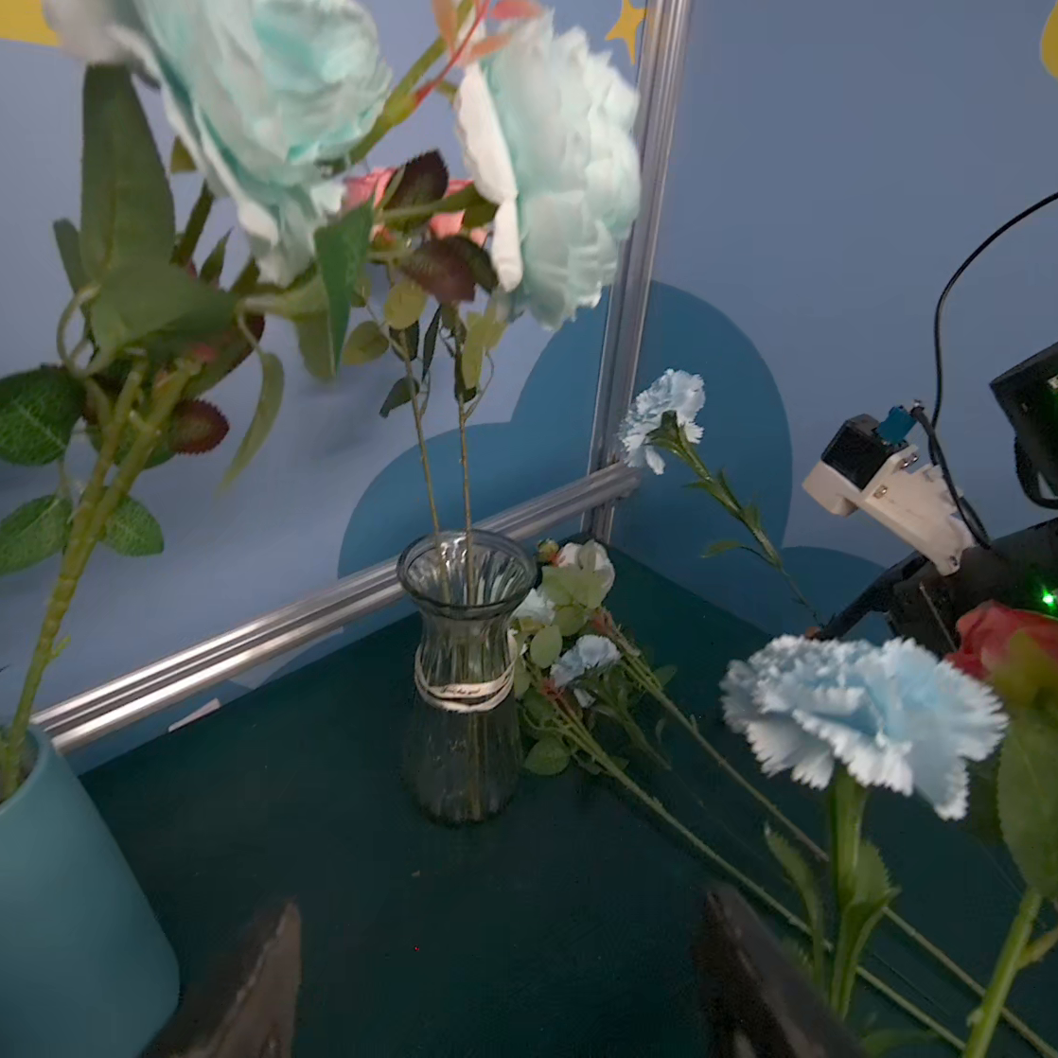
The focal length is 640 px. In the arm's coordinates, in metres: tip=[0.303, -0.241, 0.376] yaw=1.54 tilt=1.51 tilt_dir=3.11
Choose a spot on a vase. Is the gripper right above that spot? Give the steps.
Vase: pixel (14, 894)
Going straight down, the gripper lands: below the image
Error right in the image ≈ -0.196 m
Error up in the image ≈ 0.103 m
Image right, in the arm's axes = (cos(yaw), sin(yaw)) = (cos(1.54), sin(1.54)) = (0.031, 1.000)
Image up, in the arm's axes = (-sin(yaw), cos(yaw)) = (-1.000, 0.031)
Move = error right * image right + error up * image up = -0.196 * (0.031, 1.000) + 0.103 * (-1.000, 0.031) = (-0.109, -0.193) m
New position = tip + move = (0.303, -0.241) + (-0.109, -0.193) = (0.194, -0.434) m
Length of the move = sqrt((-0.109)^2 + (-0.193)^2) = 0.222 m
Lined up (within 0.02 m)? 0.222 >= 0.02, so no
